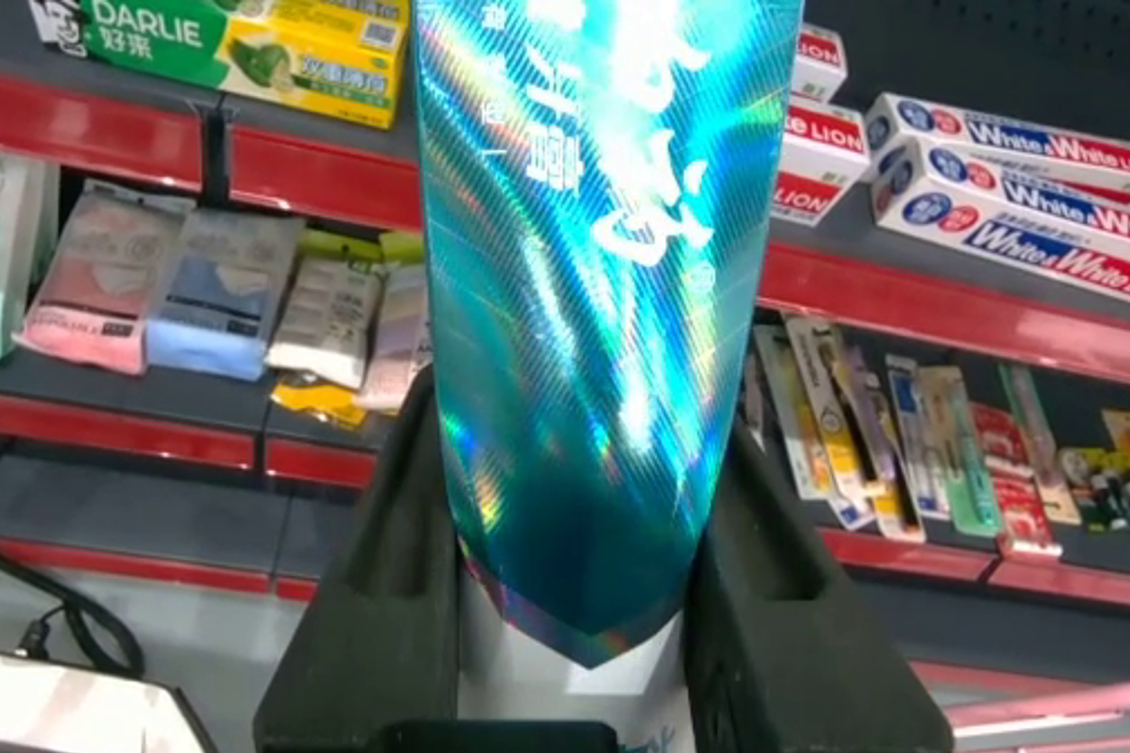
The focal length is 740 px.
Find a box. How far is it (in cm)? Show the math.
Pixel: (989, 211)
Edges: (1031, 272), (1058, 185)
Span in the image = sqrt((1058 - 1031)**2 + (272 - 185)**2) = 91 px
Actual span ~ 5.6 cm
Depth = focal length * actual span / span in the image = 740 * 5.6 / 91 = 45.5 cm
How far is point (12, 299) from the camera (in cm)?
73.6
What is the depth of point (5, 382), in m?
0.75
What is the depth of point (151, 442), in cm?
78.3
